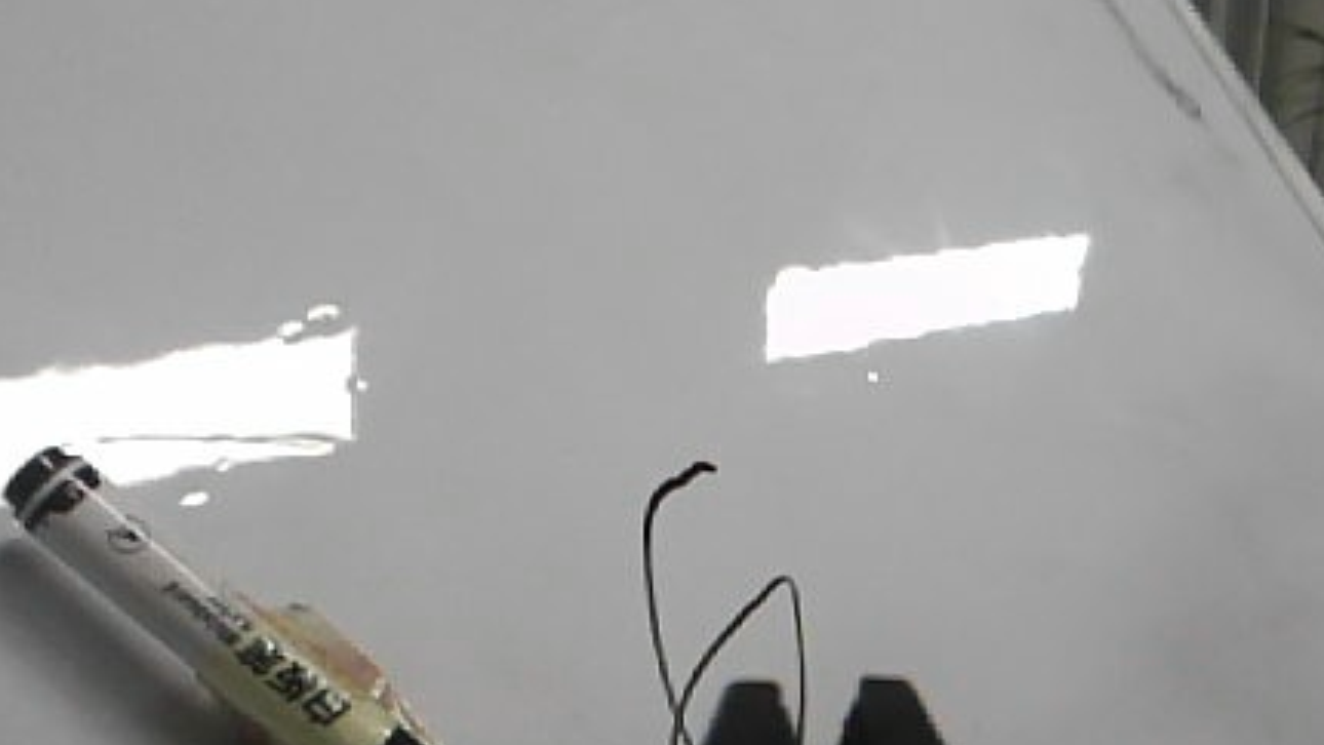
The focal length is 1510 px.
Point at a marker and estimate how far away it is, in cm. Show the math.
Pixel: (321, 703)
Edges: (268, 731), (344, 642)
Size in pixels = sqrt((344 - 268)^2 + (731 - 642)^2) = 117 px
Actual size ≈ 2.2 cm
Distance from the camera = focal length * actual size / size in pixels = 1510 * 2.2 / 117 = 28.4 cm
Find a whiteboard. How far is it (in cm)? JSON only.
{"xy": [404, 112], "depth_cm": 39.3}
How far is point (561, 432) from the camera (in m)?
0.370
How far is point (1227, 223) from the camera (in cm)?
63.7
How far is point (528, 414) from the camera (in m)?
0.366
